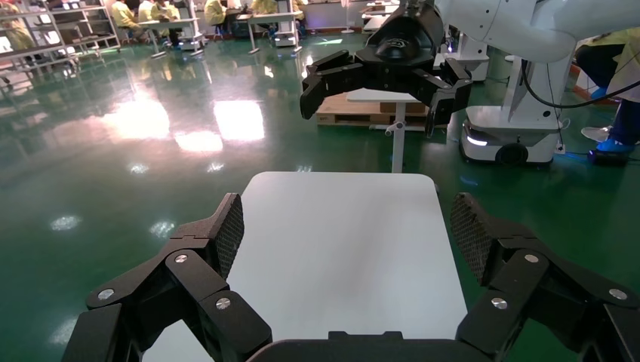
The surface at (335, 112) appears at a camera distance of 9.1 feet.
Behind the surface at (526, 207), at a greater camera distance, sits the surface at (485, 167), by 1.1 feet.
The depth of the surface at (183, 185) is 6.9 feet.
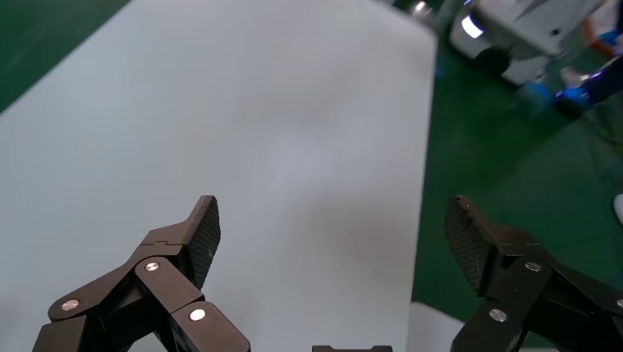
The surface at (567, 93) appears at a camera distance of 6.9 feet.
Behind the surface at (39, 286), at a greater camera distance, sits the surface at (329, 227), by 0.6 feet.
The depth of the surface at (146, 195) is 1.3 feet.
